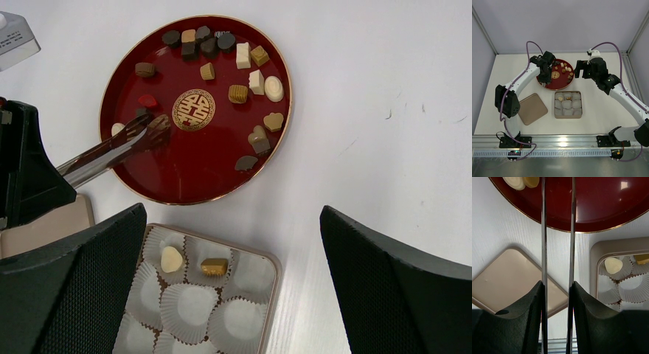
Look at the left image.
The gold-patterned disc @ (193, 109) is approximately 6.9 cm in width.
